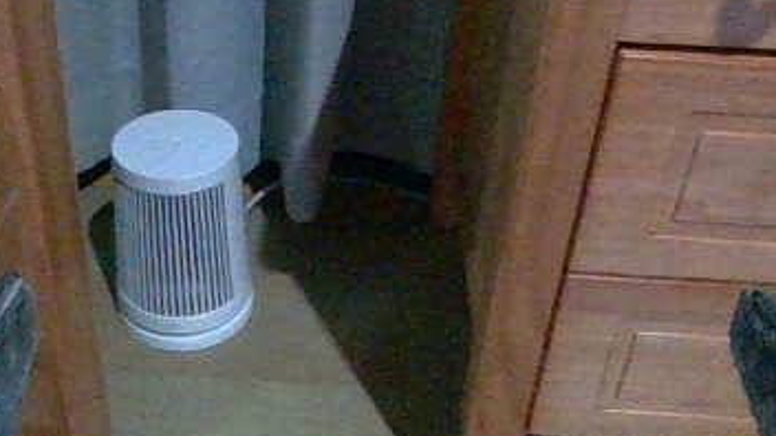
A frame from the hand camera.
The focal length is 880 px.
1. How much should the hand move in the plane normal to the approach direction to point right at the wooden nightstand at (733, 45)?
7.7 in right, 4.1 in down
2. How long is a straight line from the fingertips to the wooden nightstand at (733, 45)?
14.8 in
